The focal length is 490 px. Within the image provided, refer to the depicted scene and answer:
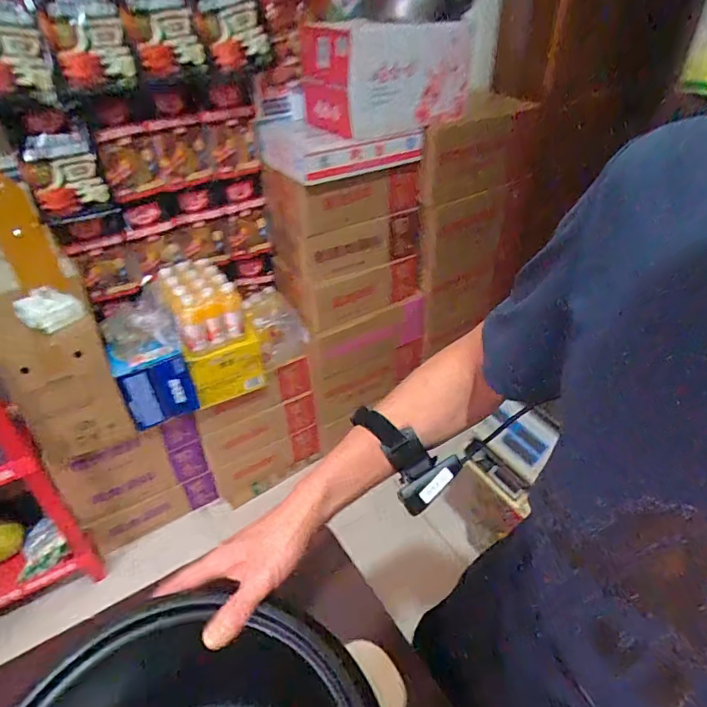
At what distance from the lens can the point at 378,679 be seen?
0.41 meters

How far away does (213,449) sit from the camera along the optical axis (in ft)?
4.86

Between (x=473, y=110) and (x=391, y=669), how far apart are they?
1.31 meters

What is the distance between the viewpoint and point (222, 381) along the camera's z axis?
1.34 meters

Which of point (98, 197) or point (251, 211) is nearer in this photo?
point (98, 197)

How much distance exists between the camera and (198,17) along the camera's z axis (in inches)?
39.67

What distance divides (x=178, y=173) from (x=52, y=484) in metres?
0.84

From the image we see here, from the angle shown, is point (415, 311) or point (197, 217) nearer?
point (197, 217)

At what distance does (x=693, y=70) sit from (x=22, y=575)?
1.80 m

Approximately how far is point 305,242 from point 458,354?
2.949 feet

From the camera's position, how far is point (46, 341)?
41.75 inches

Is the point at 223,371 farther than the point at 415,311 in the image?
No

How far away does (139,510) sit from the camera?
1.43m

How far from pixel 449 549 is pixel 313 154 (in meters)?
1.14

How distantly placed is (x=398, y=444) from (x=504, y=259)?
4.343 ft

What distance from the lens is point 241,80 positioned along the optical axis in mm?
1125

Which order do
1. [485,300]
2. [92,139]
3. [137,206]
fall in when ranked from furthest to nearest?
[485,300], [137,206], [92,139]

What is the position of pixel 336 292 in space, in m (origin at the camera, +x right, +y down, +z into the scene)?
(-0.049, -0.177, 1.423)

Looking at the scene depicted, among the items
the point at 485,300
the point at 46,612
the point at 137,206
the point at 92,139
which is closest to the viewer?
the point at 92,139

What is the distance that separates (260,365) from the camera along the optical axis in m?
1.39

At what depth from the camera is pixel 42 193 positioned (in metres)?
1.07

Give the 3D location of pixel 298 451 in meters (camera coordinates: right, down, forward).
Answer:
(-0.188, 0.333, 1.678)

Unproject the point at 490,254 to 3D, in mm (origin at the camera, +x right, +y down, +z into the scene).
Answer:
(451, -324, 1620)
